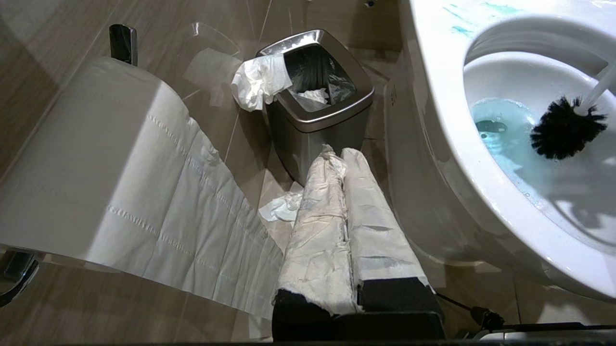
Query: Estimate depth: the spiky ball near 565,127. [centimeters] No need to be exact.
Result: Approx. 50 cm.
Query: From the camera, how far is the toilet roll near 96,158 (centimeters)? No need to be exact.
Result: Approx. 15 cm.
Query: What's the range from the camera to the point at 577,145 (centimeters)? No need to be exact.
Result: Approx. 51 cm.
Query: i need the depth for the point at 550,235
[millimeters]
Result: Approx. 325 mm.
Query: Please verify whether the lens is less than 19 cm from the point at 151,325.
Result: No.
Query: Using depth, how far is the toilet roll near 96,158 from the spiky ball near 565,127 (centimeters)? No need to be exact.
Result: Approx. 63 cm.
